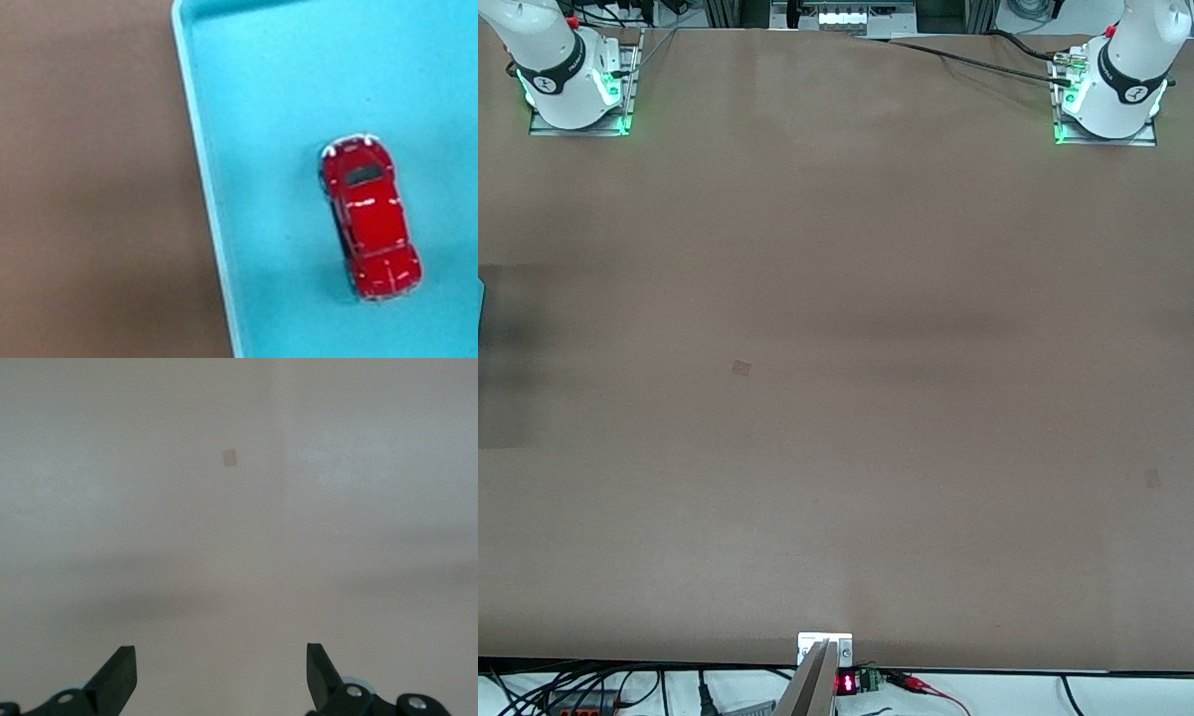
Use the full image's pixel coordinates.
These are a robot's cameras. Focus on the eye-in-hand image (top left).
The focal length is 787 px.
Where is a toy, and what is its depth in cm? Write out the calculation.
Pixel: (371, 215)
Opposite edges: (348, 138), (394, 296)
Size in pixels = √((394 - 348)² + (296 - 138)²) = 165 px
True size ≈ 11.0 cm
Depth = focal length × true size / size in pixels = 787 × 11.0 / 165 = 52.5 cm
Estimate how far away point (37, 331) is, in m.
0.570
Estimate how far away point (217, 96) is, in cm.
53.4
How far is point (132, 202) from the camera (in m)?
0.550
